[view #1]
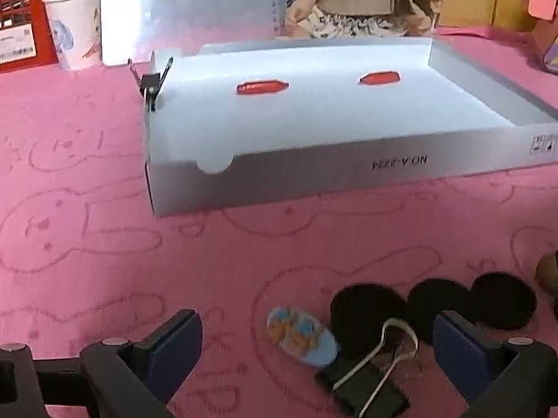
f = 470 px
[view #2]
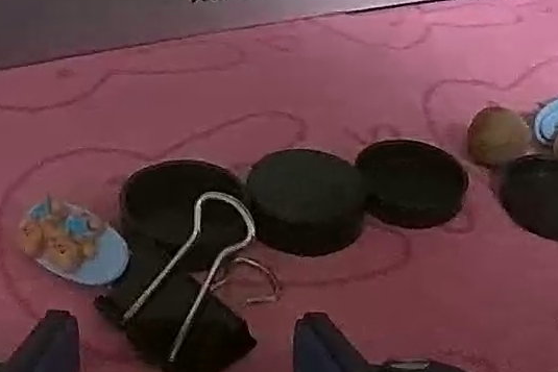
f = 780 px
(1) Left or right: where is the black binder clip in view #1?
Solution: right
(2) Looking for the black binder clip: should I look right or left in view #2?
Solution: left
